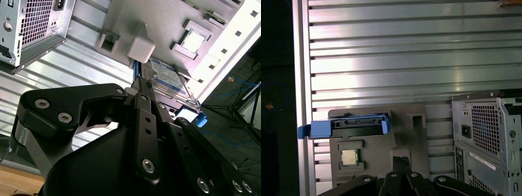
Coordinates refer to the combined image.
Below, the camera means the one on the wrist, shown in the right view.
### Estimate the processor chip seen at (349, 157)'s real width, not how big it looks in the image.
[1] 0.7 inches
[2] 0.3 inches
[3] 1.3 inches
[3] 1.3 inches

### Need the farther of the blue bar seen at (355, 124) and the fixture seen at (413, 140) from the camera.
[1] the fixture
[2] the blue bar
[1] the fixture

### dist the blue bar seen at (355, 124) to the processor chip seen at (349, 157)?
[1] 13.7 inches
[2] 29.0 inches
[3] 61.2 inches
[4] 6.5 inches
[4] 6.5 inches

